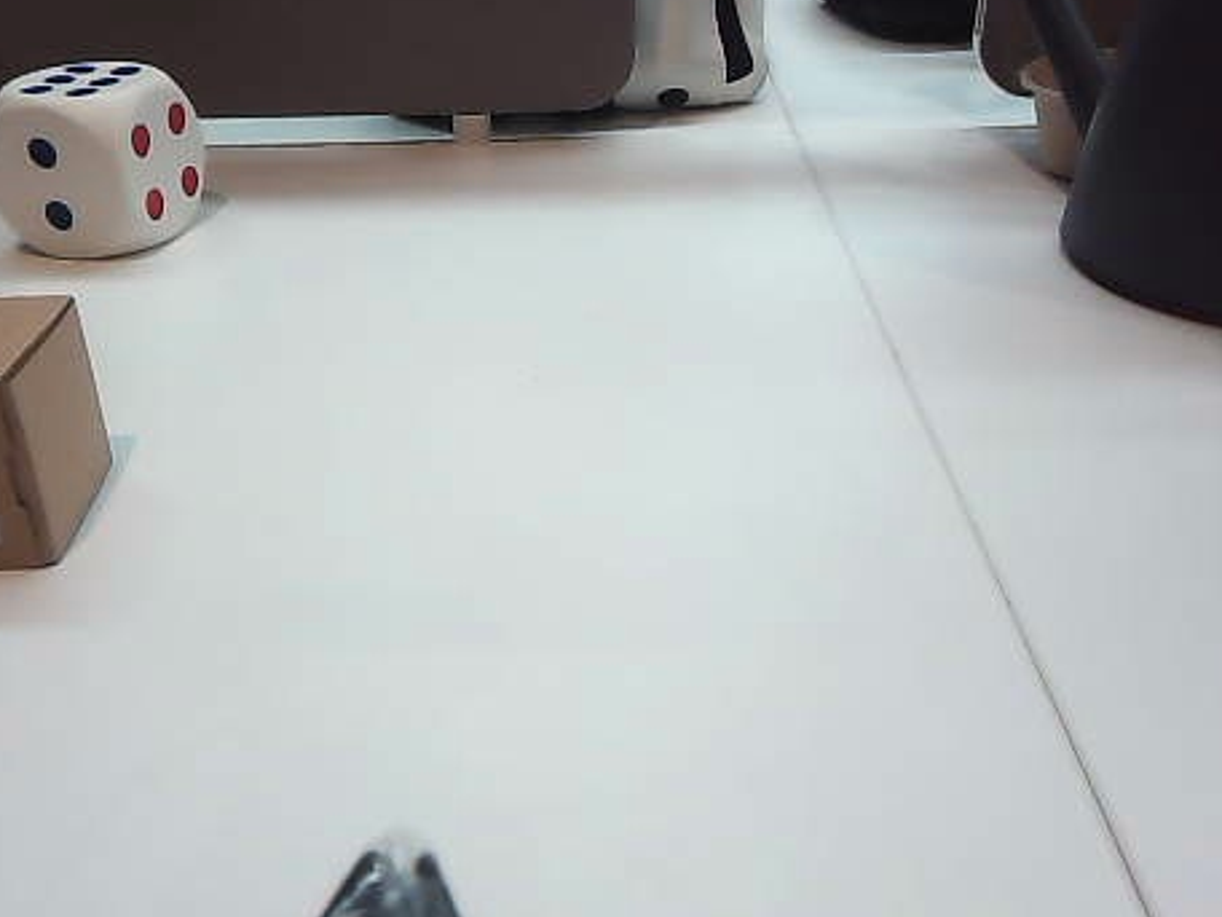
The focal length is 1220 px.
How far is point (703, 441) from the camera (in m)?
0.440
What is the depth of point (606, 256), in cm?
59.5
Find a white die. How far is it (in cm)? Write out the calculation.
Pixel: (95, 146)
Endpoints: (93, 63), (93, 256)
Size in pixels = 256 - 63 = 193 px
Physical size ~ 10.1 cm
Distance from the camera = focal length * physical size / size in pixels = 1220 * 10.1 / 193 = 63.8 cm
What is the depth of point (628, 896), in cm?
27.2
